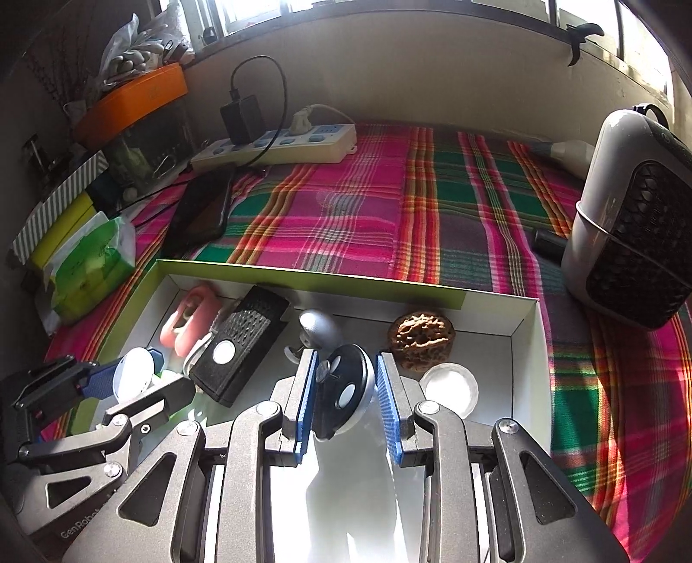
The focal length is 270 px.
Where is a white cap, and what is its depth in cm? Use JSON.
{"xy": [450, 388], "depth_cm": 10.1}
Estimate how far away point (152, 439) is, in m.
0.11
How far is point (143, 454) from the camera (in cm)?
10.7
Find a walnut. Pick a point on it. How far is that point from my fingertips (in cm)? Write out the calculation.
Where the fingertips would meet: at (346, 363), depth ≈ 12.9 cm
Walnut: at (422, 340), depth ≈ 11.1 cm
Ahead = object depth − fingertip depth = 11.1 − 12.9 = -1.8 cm
Right of the fingertips ≈ 3.3 cm
Down from the fingertips ≈ -1.5 cm
Total distance = √(ahead² + right² + down²) = √((-1.8)² + 3.3² + (-1.5)²) = 4.0 cm
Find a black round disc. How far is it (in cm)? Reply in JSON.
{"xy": [344, 390], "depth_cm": 10.0}
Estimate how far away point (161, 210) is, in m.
0.29
